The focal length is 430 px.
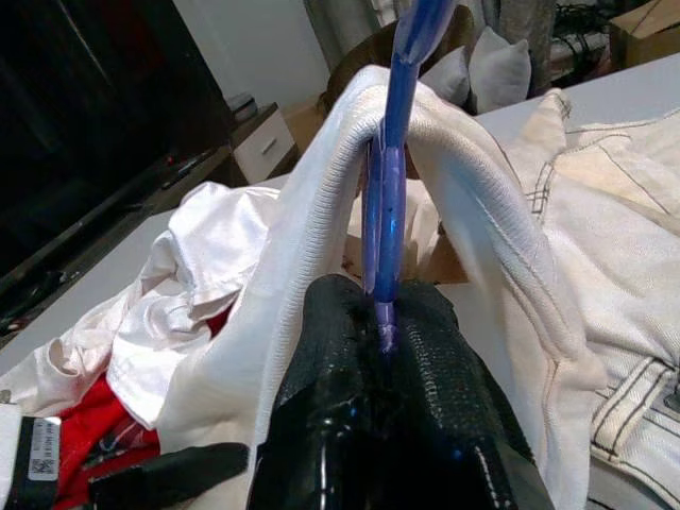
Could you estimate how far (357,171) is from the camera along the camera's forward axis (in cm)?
9.9

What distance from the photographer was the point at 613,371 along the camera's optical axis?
20.0 cm

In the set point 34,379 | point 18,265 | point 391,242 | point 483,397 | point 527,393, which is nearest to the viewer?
point 483,397

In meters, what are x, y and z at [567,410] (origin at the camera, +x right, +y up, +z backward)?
(0.074, -0.051, -0.139)

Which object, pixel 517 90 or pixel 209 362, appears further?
pixel 517 90

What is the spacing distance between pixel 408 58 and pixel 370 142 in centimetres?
2.3

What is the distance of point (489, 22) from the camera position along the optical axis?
1232mm

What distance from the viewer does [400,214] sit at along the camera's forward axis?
8.1 centimetres

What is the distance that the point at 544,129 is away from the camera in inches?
17.20

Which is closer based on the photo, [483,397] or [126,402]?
[483,397]

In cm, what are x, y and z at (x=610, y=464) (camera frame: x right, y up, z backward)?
(11.2, -8.8, -17.8)

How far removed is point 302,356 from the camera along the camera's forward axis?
6.9 centimetres

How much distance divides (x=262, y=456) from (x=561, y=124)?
476 mm

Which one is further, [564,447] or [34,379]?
[34,379]

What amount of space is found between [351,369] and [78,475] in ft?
1.13

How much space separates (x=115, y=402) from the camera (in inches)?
12.77

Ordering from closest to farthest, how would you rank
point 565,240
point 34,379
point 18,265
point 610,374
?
point 610,374 → point 565,240 → point 34,379 → point 18,265

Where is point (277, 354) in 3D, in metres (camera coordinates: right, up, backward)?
(-0.017, -0.028, -0.119)

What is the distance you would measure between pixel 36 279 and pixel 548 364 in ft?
3.90

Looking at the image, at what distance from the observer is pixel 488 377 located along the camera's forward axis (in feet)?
0.22

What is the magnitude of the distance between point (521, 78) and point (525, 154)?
2.624 ft

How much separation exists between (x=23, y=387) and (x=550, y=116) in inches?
22.67

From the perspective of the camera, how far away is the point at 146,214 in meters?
1.17
